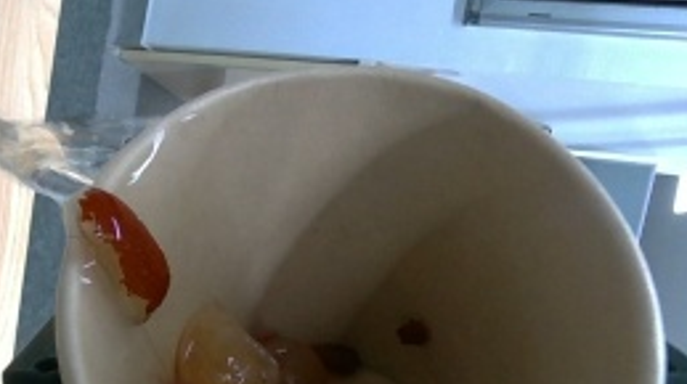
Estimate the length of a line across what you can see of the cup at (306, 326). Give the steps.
Actual span ≈ 7.1 cm
Opposite edges: (59, 329), (658, 323)
Span in pixels = √((658 - 59)² + (329 - 323)²) = 599 px
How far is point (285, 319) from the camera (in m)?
0.139
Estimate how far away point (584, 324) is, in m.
0.079
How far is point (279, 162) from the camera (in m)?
0.098
